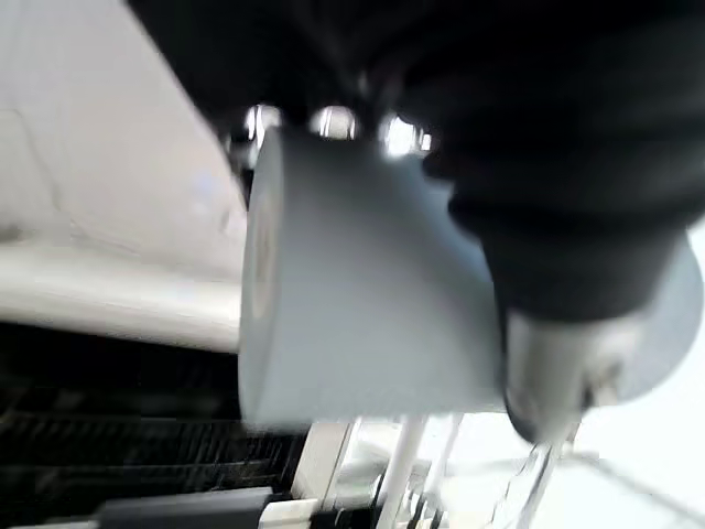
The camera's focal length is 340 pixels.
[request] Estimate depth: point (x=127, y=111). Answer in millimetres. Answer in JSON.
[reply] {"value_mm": 904}
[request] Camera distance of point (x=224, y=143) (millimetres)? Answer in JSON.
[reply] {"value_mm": 104}
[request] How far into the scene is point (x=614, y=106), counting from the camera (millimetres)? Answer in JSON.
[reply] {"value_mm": 44}
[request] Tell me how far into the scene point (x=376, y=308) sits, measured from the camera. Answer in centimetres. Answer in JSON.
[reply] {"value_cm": 8}
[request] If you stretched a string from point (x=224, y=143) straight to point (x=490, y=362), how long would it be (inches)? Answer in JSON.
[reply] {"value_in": 4}
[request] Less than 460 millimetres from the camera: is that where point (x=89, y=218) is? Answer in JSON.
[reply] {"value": false}
